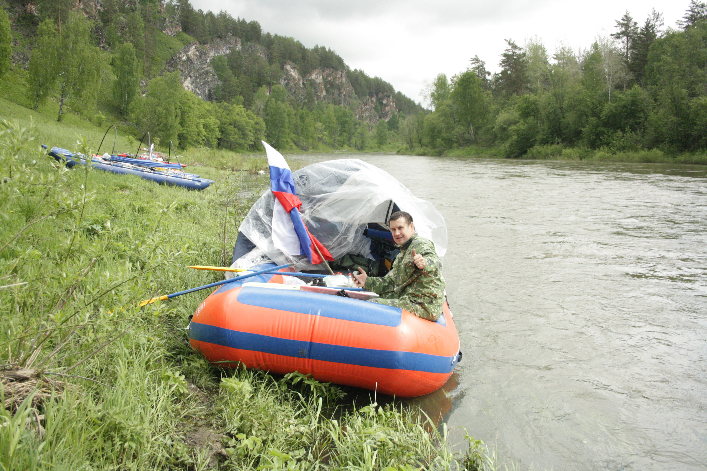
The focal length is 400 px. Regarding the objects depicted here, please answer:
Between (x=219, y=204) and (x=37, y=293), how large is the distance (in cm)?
726

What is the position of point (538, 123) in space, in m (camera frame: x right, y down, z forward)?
(17.69, -10.68, 38.34)

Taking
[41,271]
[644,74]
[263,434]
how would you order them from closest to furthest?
[263,434] < [41,271] < [644,74]

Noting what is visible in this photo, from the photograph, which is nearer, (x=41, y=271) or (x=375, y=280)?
(x=41, y=271)

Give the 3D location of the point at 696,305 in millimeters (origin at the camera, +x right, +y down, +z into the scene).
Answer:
(4819, 991, 5641)

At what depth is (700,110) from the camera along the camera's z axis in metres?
24.5

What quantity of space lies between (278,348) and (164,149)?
3585 cm

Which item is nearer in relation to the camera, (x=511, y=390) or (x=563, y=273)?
(x=511, y=390)

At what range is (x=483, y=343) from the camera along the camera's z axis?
15.7 ft

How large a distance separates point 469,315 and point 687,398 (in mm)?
2374

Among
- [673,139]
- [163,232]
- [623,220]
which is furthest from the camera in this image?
[673,139]

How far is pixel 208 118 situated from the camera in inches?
1891

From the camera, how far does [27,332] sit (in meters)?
2.26

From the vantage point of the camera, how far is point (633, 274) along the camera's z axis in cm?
686

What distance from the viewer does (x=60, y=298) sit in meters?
2.67

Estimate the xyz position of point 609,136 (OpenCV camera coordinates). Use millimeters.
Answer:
(19751, -7655, 30953)

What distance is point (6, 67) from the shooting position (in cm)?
2509

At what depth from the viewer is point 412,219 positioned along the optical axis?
13.8ft

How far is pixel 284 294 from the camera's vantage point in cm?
361

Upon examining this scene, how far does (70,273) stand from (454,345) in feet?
10.2

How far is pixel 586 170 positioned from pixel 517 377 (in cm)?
2263

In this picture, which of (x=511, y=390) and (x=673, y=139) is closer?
(x=511, y=390)

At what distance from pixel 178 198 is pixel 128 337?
6.70 metres
